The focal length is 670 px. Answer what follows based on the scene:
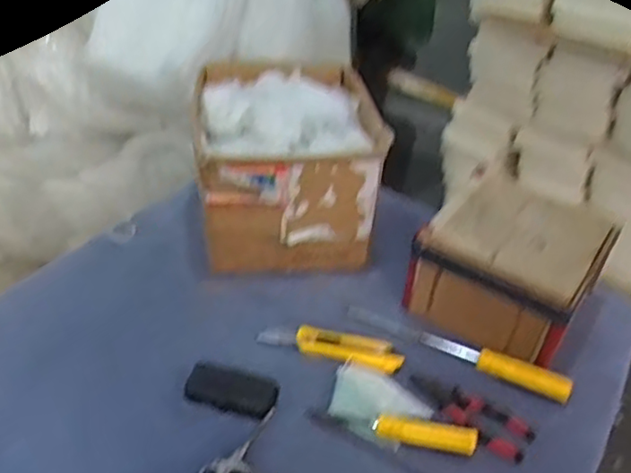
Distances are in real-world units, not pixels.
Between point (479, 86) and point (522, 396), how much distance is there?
1.408 meters

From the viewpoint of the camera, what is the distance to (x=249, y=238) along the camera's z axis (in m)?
0.956

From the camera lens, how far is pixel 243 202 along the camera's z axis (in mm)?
918

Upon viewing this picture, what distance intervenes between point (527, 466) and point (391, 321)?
24.9cm

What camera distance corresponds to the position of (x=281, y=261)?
988 millimetres

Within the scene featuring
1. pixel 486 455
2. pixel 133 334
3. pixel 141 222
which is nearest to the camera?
pixel 486 455

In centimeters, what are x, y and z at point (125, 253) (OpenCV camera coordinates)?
(-28.3, 2.6, 100.4)

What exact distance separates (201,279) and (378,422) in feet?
1.109

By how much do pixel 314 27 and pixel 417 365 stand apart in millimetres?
1005

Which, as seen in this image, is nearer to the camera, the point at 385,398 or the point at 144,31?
the point at 385,398

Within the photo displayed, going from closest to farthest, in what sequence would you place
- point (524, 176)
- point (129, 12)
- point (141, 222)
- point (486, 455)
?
point (486, 455) → point (141, 222) → point (129, 12) → point (524, 176)

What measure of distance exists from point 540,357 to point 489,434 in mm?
130

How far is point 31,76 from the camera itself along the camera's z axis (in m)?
1.489

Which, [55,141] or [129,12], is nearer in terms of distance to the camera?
[129,12]

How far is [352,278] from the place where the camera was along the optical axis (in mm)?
1003

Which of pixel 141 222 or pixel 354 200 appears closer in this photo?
pixel 354 200

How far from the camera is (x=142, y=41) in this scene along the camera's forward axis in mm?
1389

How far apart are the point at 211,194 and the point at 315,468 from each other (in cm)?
37.6

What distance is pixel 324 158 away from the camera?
0.886 m

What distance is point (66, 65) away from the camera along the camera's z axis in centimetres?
145.1

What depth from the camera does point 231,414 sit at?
81.0cm

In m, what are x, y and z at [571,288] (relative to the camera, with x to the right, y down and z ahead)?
(0.356, 0.072, 0.939)

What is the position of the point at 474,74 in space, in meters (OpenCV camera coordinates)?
(0.486, -0.494, 2.060)
